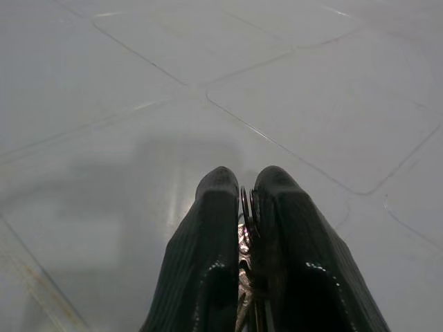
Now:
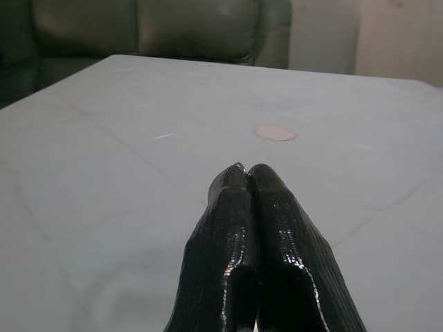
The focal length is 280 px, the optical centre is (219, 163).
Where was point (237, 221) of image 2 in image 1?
on the gripper
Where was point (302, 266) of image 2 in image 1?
on the gripper
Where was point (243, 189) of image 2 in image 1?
on the gripper
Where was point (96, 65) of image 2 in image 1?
out of view
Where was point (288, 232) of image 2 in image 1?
on the gripper
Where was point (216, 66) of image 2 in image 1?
out of view
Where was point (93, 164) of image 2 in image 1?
out of view
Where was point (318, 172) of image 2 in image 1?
[257, 20]
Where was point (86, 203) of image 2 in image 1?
out of view
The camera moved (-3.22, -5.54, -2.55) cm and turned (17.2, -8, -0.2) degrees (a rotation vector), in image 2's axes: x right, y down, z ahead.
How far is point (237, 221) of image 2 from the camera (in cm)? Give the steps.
In image 1: it moves with the camera, so can't triangulate
Depth ≈ 6.5 cm
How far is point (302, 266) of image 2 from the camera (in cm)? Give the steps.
In image 1: it moves with the camera, so can't triangulate
Depth ≈ 5.9 cm
